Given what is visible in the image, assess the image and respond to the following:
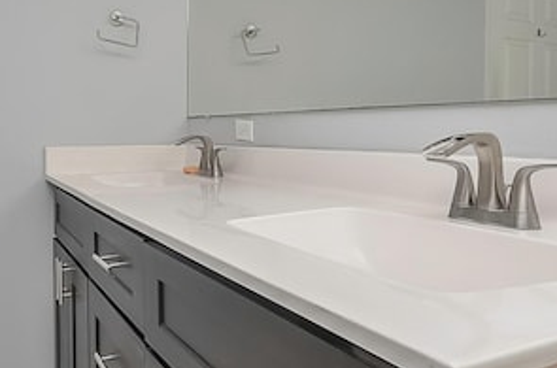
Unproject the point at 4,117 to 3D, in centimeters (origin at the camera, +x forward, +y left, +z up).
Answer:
(177, 99, 24)

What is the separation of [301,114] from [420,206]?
570mm

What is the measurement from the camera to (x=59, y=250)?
178 cm

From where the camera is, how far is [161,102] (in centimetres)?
210

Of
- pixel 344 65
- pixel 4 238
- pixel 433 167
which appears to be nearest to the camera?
pixel 433 167

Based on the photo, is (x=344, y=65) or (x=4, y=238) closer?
(x=344, y=65)

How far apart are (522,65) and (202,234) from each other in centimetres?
71

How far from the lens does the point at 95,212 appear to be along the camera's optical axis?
1254mm

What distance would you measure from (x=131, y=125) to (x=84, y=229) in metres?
0.74

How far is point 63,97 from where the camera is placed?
1874mm

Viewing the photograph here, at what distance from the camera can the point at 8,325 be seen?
1861 millimetres

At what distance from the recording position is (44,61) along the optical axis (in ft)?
5.97

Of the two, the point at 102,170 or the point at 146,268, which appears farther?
the point at 102,170

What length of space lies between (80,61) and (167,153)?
506mm

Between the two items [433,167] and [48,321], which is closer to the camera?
[433,167]

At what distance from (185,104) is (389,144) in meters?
1.09

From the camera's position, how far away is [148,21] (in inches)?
79.5

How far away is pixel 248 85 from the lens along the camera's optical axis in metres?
1.87

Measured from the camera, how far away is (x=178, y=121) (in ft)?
7.06

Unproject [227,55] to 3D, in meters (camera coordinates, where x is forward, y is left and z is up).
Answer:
(1.95, 0.20, 0.50)

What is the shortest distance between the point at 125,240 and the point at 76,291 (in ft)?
1.97

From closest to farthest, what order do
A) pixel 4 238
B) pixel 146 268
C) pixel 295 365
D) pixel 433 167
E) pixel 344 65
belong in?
pixel 295 365 → pixel 146 268 → pixel 433 167 → pixel 344 65 → pixel 4 238

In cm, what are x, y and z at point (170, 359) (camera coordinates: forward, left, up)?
(84, 17, -27)
